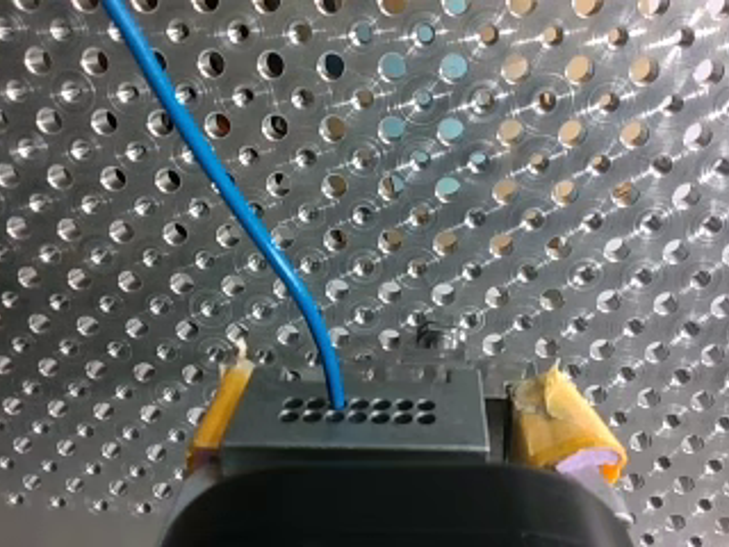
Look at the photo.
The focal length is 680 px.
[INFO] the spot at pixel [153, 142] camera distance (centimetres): 24.5
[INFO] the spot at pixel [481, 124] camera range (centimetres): 23.0
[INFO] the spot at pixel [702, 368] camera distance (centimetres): 25.3
